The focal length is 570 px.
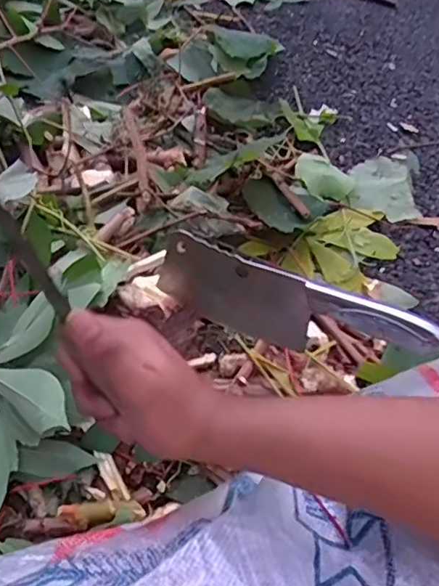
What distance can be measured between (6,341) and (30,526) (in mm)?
174

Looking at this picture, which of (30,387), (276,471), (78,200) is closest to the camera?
(276,471)

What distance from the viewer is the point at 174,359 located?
1.309 feet

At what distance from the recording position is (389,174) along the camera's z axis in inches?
37.32

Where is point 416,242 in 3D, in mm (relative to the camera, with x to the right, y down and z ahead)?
(290, -75, 861)

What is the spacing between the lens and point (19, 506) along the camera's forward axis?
57.2 cm

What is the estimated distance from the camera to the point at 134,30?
116.6 centimetres

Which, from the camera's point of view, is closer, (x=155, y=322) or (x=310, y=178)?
(x=155, y=322)

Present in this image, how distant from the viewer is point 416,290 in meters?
0.807

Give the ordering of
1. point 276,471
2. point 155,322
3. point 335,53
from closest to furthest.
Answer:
1. point 276,471
2. point 155,322
3. point 335,53

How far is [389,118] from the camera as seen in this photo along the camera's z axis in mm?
1043

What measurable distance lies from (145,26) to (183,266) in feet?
2.597

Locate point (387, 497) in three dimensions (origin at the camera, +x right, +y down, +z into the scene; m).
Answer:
(0.105, 0.128, 0.374)

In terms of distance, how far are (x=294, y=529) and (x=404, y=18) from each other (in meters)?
1.243

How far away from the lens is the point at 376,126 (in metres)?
1.031

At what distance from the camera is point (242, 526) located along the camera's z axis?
1.318 ft

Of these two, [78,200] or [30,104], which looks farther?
[30,104]

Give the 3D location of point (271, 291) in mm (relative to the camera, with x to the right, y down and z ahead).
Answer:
(50, -2, 565)

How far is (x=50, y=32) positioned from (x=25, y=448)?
33.56 inches

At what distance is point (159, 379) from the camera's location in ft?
1.263

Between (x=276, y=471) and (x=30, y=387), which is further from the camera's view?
(x=30, y=387)

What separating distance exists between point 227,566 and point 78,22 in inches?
43.30

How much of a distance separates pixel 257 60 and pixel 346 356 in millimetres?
600
